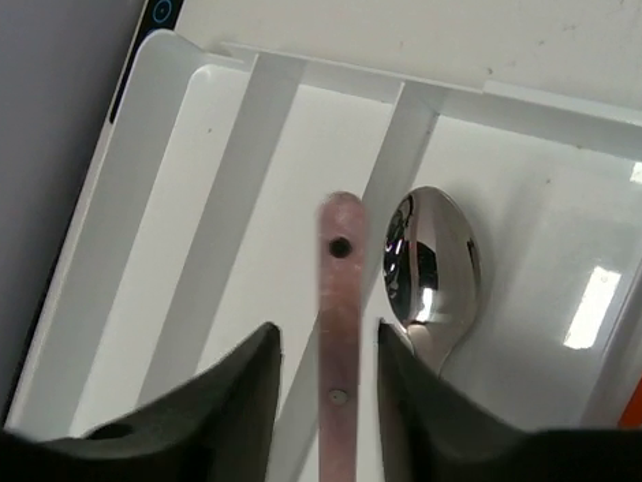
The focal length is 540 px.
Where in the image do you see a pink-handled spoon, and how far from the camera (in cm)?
[340,283], 12.0 cm

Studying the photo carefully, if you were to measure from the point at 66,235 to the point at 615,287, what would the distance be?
0.352 meters

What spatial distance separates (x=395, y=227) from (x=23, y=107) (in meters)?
0.258

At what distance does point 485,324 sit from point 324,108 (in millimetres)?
129

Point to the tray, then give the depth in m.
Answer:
[542, 216], 0.201 m

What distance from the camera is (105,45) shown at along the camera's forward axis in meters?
0.364

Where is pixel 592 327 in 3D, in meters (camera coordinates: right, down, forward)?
(0.098, 0.031, 0.185)

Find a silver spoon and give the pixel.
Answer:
(430, 264)

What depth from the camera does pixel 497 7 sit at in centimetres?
22.8

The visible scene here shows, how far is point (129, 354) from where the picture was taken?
313 mm

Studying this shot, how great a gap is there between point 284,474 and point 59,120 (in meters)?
0.266

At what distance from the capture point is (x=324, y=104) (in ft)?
0.866

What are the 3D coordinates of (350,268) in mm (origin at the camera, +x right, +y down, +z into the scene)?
(7, 6, 119)

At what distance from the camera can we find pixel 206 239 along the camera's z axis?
0.267 metres

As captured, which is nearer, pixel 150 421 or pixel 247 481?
pixel 150 421

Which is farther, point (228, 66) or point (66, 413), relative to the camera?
point (66, 413)

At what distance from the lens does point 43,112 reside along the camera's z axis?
34.7 cm

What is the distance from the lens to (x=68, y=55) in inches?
13.71

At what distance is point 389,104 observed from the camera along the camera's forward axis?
0.243 metres
